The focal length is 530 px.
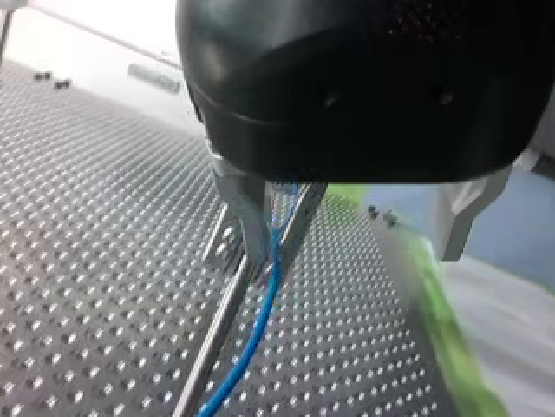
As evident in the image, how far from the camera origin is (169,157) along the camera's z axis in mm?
675

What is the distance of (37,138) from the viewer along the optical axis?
0.559 meters

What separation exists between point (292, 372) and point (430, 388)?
0.121m

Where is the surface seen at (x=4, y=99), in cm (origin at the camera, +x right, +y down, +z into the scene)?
(-31.1, -12.3, 63.1)

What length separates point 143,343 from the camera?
1.034 ft

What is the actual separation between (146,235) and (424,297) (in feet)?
0.992

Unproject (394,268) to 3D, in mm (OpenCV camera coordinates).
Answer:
(140, 71, 619)

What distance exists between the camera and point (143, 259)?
407mm

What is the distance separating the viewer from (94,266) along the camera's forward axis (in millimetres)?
373

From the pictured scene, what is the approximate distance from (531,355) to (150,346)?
0.437 metres

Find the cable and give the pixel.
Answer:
(262, 313)

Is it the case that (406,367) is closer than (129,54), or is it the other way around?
(406,367)

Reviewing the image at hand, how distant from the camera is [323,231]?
25.16 inches

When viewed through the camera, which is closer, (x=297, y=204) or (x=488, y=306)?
(x=297, y=204)

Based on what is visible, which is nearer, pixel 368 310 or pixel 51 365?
pixel 51 365

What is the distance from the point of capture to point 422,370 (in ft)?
1.352

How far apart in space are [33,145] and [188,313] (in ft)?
0.932

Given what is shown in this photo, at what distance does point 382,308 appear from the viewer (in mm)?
495
